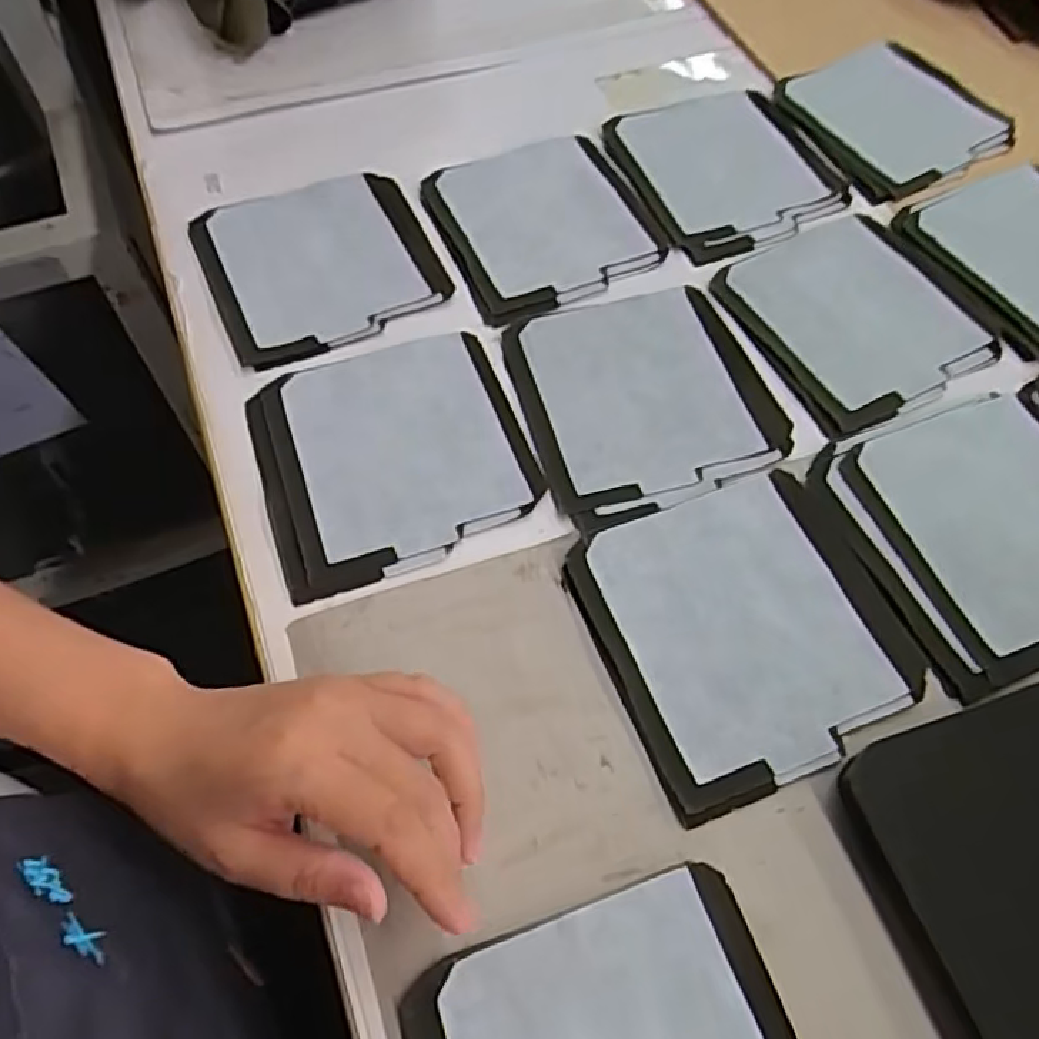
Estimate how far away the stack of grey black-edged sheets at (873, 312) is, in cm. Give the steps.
Opposite edges: (711, 282), (999, 352)
True size ~ 17.5 cm
Size in the image = sqrt((999 - 711)**2 + (352 - 282)**2) = 296 px
Focal length ~ 810 px
Distance = focal length * true size / size in the image = 810 * 17.5 / 296 = 47.9 cm
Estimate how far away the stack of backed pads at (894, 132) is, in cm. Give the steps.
Opposite edges: (775, 89), (1013, 143)
True size ~ 17.0 cm
Size in the image = sqrt((1013 - 775)**2 + (143 - 89)**2) = 244 px
Distance = focal length * true size / size in the image = 810 * 17.0 / 244 = 56.4 cm
